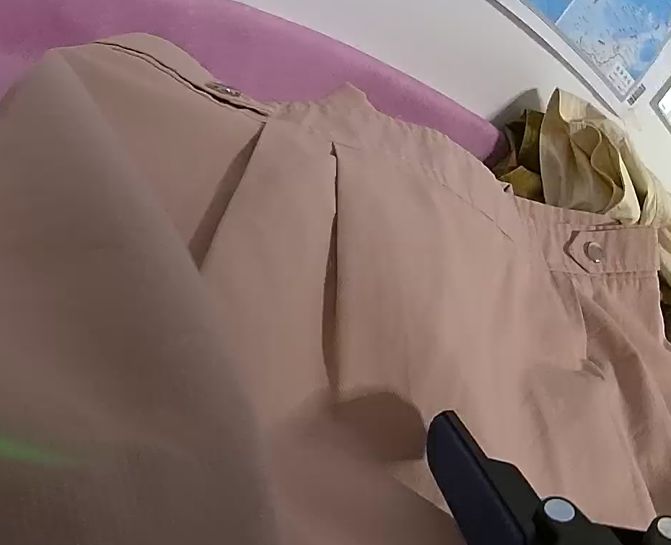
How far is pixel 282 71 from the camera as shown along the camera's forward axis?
0.264m

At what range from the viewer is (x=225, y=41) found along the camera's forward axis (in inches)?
9.40

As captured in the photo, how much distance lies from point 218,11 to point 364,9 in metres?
0.097

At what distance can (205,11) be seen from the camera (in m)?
0.224

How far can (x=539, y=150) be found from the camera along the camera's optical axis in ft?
1.063

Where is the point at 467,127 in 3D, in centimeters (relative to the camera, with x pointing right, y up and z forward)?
(10.9, 11.6, 33.3)

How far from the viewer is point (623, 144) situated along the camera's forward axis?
0.282 meters

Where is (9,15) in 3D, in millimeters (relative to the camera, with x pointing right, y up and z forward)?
(-183, 158, 175)

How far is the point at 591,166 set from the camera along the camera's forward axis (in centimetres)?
28.8

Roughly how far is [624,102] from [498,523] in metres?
0.438

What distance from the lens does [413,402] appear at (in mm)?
126

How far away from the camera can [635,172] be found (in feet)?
0.908

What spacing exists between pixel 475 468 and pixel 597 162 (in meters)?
0.282

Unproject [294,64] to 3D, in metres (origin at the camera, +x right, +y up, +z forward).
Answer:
(-0.023, 0.134, 0.263)

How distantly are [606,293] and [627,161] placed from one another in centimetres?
11.7

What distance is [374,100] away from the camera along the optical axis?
29.6 cm

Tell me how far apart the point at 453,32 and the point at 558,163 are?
0.125m
